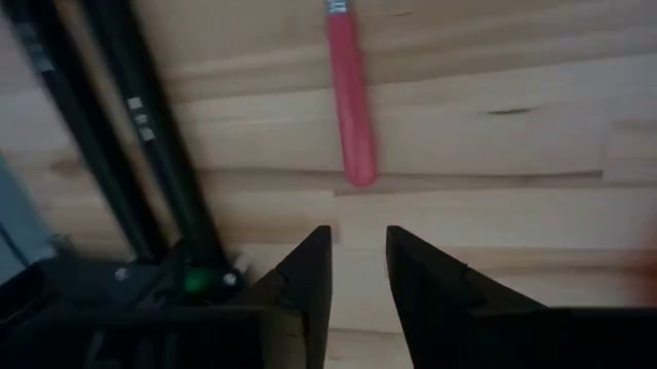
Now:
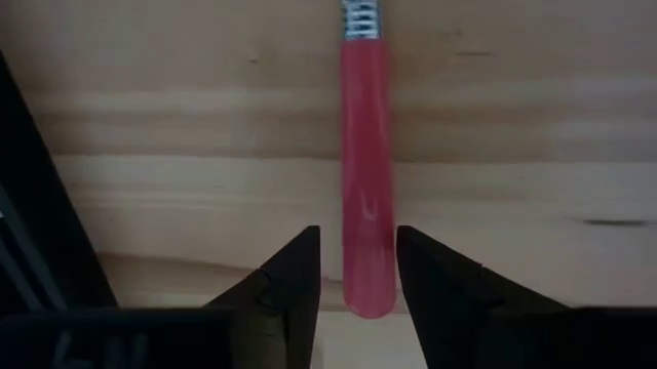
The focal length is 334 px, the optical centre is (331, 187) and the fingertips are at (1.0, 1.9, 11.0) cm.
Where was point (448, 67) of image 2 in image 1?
[391, 23]
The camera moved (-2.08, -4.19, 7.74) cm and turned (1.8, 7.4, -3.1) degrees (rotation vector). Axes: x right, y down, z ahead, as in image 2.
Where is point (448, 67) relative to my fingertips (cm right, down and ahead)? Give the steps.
Same point in image 1: (391, 23)
Lens distortion: small
Corrected for the turn = (391, 23) rotated by (-1.8, -7.4, 3.1) degrees = (355, 41)
Disparity in x = 355 − 448 = -93 px
Pixels from centre = 355 − 331 = 24 px
Depth = (focal length × move right − pixels from centre × move ahead) ÷ disparity = (334 × (-2.08) − 24 × 7.74) ÷ (-93) = (-694.72 − 185.76) ÷ (-93) = -880.48 ÷ (-93) = 9.5 cm
Right of the camera = (x − centre x) × depth ÷ focal length = (448 − 331) × 9.5 ÷ 334 = 3.3 cm
Down from the camera = (y − centre y) × depth ÷ focal length = (67 − 187) × 9.5 ÷ 334 = -3.4 cm
Offset = (right, down, depth) − fingertips = (3.3, -3.4, 9.5) − (1.0, 1.9, 11.0) = (2.3, -5.3, -1.5) cm
Between the fingers? no
